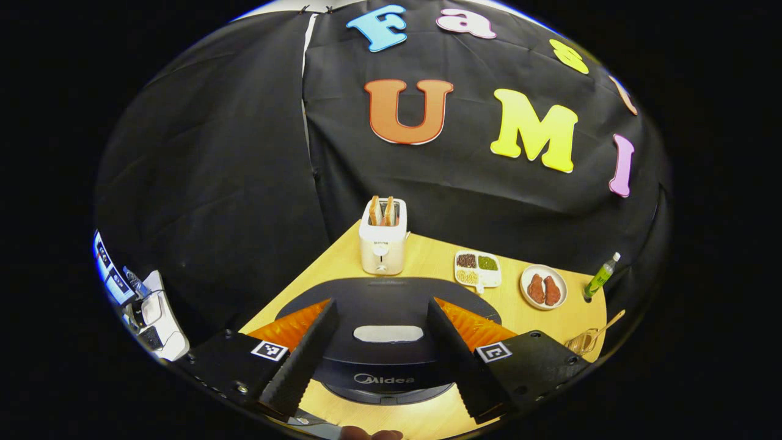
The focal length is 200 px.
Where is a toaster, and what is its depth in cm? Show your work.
Position in the image: (383, 237)
Edge pixels: (360, 237), (406, 236)
Apparent size = √((406 - 360)² + (237 - 236)²) = 46 px
Real size ≈ 11.2 cm
Depth = focal length · real size / apparent size = 200 · 11.2 / 46 = 48.7 cm
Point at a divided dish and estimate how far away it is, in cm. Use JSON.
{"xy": [477, 269], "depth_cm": 52.6}
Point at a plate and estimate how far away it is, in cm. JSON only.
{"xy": [544, 287], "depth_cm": 43.3}
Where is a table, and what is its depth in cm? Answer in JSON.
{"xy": [427, 263], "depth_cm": 57.3}
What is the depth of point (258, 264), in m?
0.76
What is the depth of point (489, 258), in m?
0.56
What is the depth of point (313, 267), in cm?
55.1
